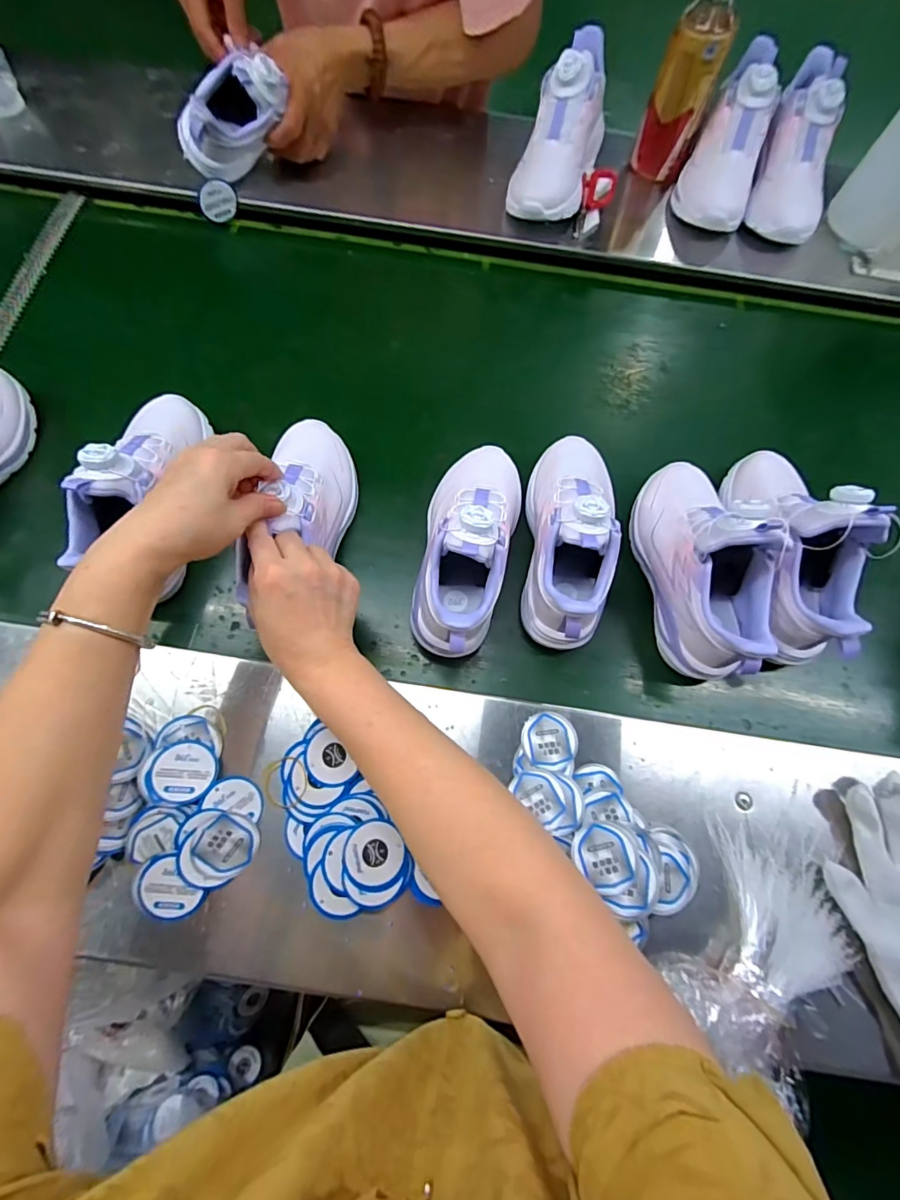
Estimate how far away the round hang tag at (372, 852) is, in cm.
37.7
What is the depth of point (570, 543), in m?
0.438
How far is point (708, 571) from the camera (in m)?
0.416
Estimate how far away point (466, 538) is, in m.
0.415
